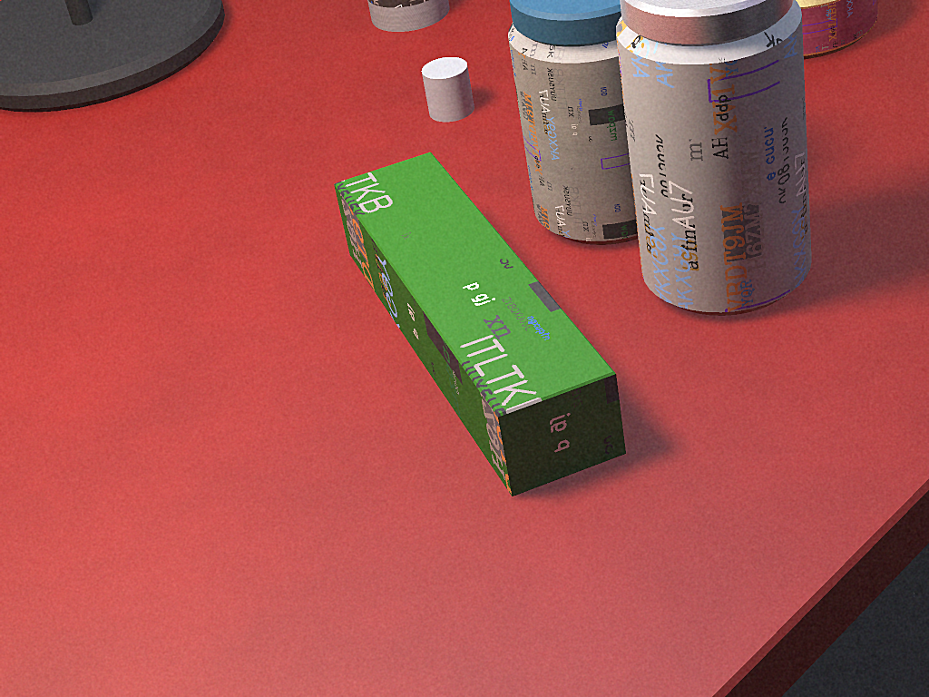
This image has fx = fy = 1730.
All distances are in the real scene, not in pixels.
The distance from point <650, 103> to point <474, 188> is 17.9 centimetres.
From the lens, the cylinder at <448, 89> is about 87.6 centimetres away.
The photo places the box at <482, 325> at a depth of 66.7 centimetres.
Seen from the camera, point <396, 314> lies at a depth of 73.9 centimetres.
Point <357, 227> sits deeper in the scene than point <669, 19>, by 11.6 centimetres.
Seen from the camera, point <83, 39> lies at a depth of 99.5 centimetres.
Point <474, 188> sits 83.0 centimetres from the camera.
